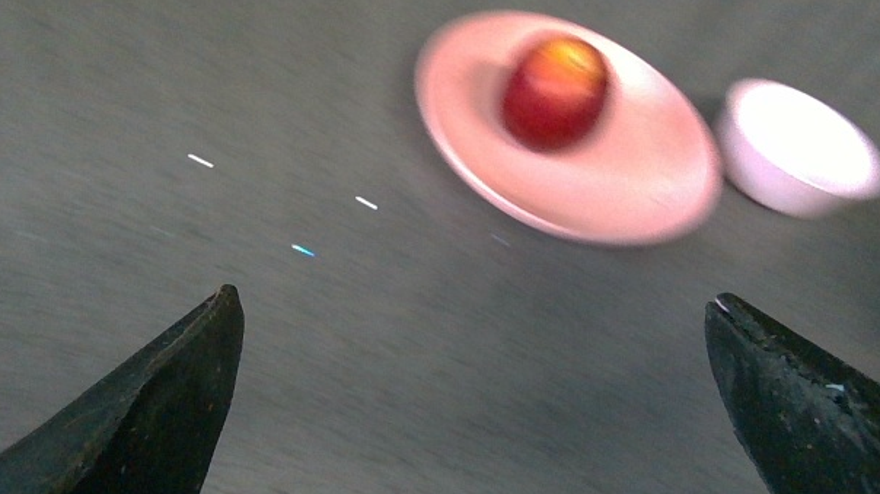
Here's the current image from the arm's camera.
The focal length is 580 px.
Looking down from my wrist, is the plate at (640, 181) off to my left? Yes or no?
no
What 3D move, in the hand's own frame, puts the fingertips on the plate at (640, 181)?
156mm to the right / 139mm down / 294mm forward
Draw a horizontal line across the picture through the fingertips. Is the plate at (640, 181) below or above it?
above
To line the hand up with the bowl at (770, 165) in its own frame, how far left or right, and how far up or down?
252mm to the right / 128mm down
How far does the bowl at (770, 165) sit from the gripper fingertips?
412mm
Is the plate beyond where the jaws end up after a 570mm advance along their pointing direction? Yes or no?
no
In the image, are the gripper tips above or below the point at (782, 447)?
above
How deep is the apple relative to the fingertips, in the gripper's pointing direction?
282mm
